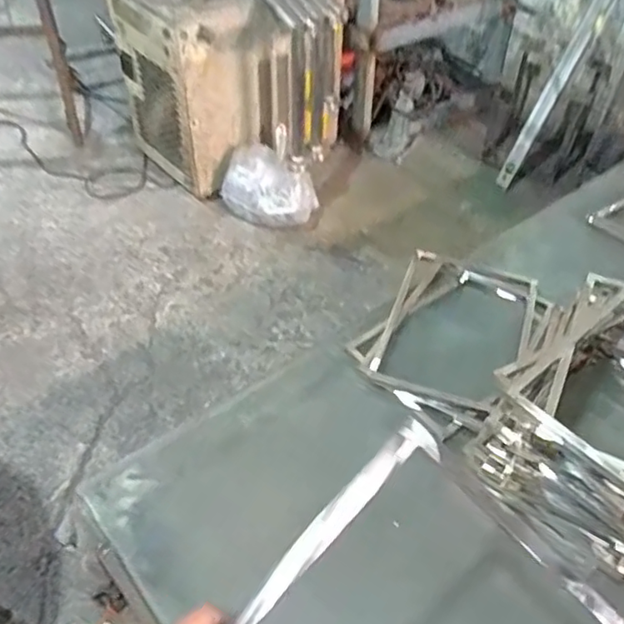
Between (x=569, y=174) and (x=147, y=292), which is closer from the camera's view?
(x=147, y=292)

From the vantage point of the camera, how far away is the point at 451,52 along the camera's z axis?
2.19 m

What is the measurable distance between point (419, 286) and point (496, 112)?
98.3 cm

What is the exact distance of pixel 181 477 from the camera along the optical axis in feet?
2.96

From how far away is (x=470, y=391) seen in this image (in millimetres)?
1002

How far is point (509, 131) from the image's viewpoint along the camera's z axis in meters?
1.99

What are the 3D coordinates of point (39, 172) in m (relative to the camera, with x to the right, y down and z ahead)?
(-0.768, -0.392, 1.772)

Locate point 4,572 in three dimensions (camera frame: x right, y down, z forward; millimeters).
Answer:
(-535, 455, 1043)

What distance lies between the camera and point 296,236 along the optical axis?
1.62m

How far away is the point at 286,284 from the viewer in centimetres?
151.5

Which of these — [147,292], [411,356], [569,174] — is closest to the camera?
[411,356]

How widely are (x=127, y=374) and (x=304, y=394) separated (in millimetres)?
486

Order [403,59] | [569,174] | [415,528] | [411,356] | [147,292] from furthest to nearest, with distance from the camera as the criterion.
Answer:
[403,59] → [569,174] → [147,292] → [411,356] → [415,528]

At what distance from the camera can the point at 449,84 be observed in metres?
2.10

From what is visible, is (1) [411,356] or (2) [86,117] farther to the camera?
(2) [86,117]

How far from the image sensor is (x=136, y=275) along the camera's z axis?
1.53 m

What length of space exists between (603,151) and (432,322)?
3.130ft

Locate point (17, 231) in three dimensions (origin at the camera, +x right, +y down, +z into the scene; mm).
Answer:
(-768, -208, 1631)

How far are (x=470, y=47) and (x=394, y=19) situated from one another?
0.53 m

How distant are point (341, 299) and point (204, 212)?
1.549ft

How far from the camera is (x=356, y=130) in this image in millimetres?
1921

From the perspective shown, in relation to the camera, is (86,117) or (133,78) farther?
(86,117)

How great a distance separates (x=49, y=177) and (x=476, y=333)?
1.30m
